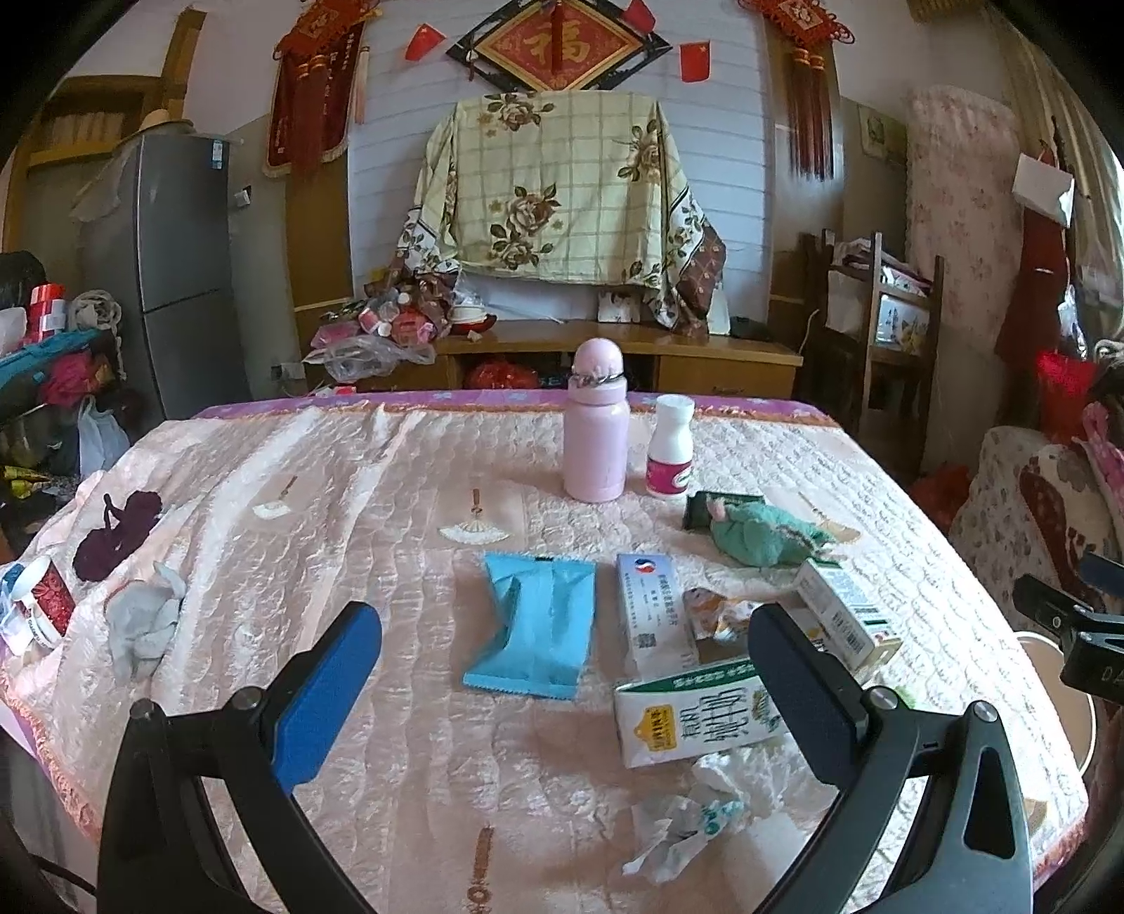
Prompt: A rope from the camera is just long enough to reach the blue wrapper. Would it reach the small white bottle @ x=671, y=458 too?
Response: no

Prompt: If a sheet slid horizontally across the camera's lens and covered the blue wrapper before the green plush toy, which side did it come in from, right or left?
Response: left

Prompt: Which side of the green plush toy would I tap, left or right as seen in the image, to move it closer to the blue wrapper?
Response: right

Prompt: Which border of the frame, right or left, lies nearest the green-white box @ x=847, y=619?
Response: right

